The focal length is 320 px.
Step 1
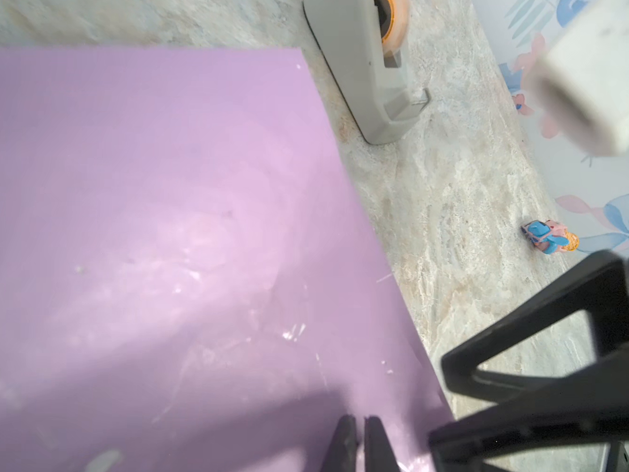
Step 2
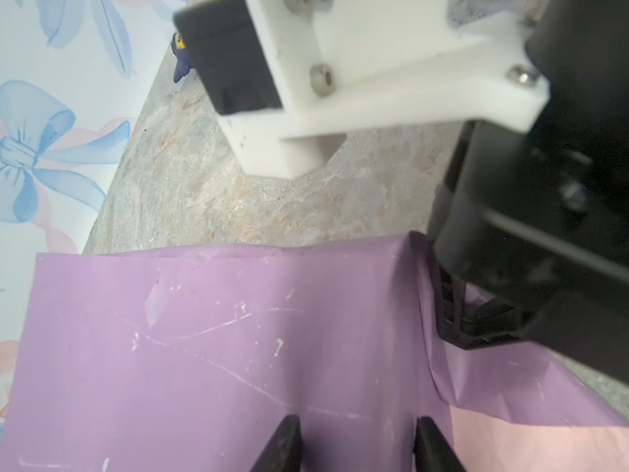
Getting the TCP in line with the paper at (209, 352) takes 6 cm left and 0 cm up.
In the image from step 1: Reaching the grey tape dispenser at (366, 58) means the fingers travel 1 cm right, 10 cm up and 20 cm forward.
